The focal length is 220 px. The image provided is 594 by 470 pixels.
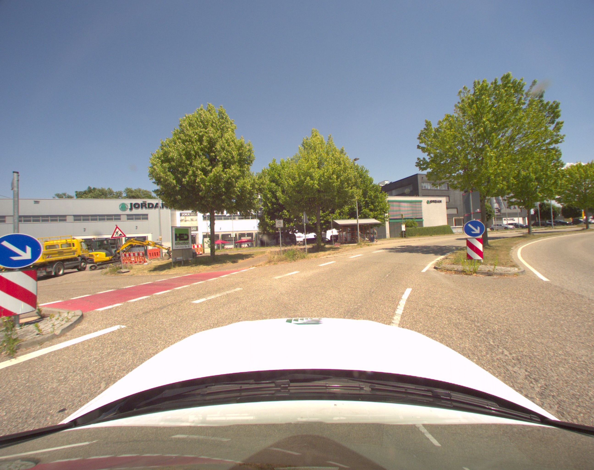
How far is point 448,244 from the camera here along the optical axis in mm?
18746

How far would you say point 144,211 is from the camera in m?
41.4

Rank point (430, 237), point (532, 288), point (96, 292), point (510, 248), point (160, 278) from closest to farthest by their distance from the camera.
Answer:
point (532, 288) < point (96, 292) < point (160, 278) < point (510, 248) < point (430, 237)

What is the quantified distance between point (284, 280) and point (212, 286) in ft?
7.83

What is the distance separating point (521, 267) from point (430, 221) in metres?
35.3

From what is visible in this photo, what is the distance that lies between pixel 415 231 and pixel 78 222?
5585 centimetres

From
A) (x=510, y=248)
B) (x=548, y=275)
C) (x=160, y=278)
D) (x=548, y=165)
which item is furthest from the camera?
(x=548, y=165)

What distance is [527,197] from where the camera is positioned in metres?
22.3

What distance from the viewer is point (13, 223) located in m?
35.7

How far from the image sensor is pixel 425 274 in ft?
24.4

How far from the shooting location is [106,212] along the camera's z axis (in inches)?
1559

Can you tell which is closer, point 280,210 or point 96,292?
point 96,292

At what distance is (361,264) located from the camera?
1023 cm

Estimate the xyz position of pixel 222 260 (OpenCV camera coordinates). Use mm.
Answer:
(-5338, 1826, 15143)

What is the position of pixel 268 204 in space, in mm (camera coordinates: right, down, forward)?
(-4033, -3543, 27079)

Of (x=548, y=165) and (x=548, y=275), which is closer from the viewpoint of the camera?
(x=548, y=275)

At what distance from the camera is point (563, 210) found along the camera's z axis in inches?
1948

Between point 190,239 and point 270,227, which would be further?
point 270,227

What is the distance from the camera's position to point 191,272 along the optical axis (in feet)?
39.5

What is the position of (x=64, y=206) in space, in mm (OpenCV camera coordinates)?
(-40198, -4531, 37823)

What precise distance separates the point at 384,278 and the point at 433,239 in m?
23.7

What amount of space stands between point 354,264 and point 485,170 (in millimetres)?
8225

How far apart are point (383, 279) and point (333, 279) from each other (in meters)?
1.54
